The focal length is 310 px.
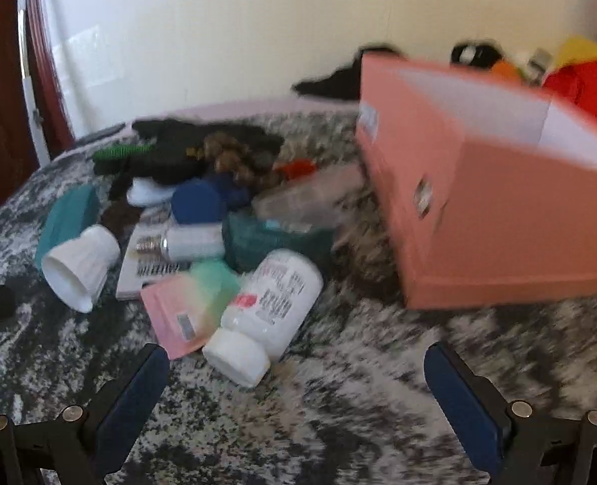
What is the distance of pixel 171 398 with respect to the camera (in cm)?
16.6

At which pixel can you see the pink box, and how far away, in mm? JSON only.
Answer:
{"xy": [504, 218], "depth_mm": 161}

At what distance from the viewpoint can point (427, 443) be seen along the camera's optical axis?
13.8cm

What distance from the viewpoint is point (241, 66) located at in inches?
27.48

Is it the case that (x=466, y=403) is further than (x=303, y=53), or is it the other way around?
(x=303, y=53)

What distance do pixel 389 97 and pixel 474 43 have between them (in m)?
0.488

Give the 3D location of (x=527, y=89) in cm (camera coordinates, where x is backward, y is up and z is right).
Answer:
(-35.1, 25.4, 36.8)

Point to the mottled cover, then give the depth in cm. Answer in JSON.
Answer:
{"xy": [354, 444], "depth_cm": 14.3}

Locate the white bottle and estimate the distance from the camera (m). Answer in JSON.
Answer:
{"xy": [271, 313], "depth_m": 0.173}

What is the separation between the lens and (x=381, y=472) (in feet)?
0.423

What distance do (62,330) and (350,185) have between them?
283mm

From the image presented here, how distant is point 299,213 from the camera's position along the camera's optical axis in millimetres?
255

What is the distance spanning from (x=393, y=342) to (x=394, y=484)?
0.315 feet

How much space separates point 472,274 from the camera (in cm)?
19.0

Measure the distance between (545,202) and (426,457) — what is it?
174 millimetres

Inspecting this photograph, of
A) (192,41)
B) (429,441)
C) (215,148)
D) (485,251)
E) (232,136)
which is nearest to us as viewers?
(429,441)

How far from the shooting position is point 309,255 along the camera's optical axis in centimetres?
21.6

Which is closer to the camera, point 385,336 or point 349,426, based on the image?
point 349,426

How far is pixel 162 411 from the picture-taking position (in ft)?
0.520

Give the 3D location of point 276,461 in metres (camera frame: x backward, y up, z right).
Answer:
(-0.138, -0.119, -0.012)
